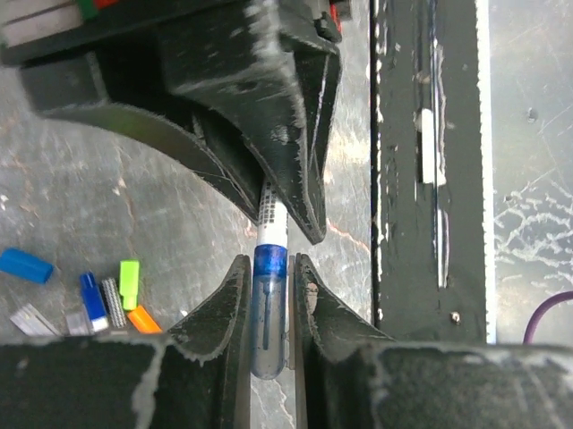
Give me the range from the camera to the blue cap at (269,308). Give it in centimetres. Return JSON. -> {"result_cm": 12.3}
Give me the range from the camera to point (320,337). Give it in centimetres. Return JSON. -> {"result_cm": 7.5}
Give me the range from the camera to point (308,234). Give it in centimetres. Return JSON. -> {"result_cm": 16.4}
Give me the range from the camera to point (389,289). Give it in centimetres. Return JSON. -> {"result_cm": 34.7}
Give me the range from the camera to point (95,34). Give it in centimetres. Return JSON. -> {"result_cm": 7.2}
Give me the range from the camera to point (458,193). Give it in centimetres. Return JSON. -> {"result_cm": 37.2}
